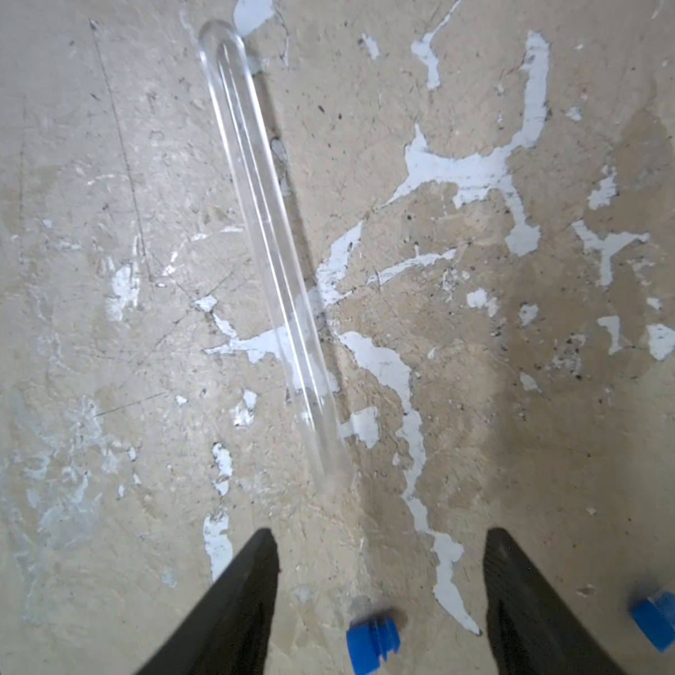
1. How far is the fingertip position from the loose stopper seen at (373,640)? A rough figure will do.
Approx. 9cm
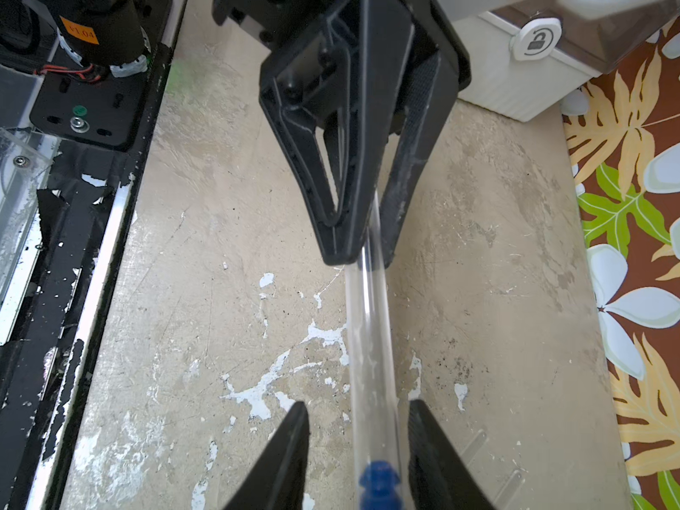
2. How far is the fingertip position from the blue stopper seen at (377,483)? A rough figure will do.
Approx. 2cm
